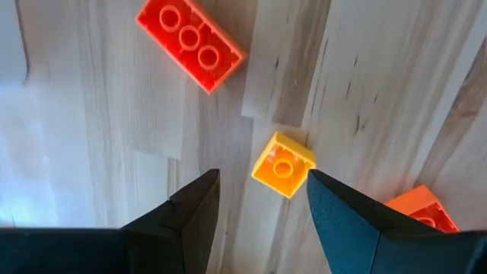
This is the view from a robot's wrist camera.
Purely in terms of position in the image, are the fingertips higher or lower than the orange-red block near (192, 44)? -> lower
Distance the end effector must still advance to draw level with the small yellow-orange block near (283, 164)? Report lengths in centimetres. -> 6 centimetres
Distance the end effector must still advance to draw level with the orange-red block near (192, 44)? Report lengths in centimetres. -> 6 centimetres
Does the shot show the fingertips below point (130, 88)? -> yes
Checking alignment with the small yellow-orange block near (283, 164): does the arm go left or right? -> right
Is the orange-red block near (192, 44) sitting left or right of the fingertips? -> left
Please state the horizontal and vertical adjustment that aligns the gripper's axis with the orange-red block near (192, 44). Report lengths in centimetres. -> left by 4 centimetres / up by 6 centimetres
